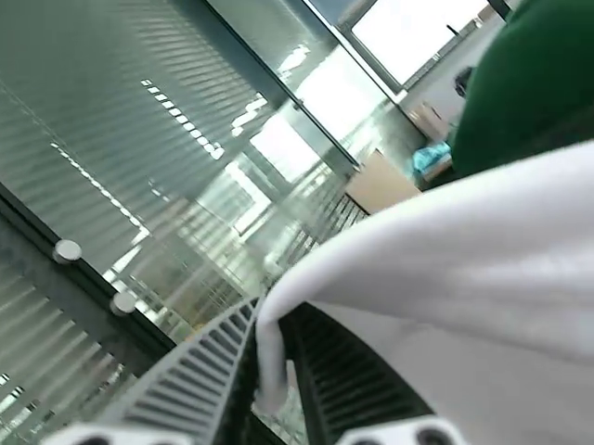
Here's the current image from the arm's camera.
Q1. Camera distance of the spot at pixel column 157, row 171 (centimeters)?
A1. The spot at pixel column 157, row 171 sits about 92.5 cm away.

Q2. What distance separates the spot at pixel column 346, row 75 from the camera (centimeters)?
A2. That's 224.4 cm.

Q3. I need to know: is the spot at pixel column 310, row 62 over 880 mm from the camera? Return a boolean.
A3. True

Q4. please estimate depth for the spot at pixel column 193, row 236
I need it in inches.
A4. Maybe 34.8 in.

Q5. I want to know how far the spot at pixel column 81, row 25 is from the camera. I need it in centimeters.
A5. It's 103.0 cm away.

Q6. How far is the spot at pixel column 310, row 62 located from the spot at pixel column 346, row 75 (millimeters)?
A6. Straight line: 254 mm.

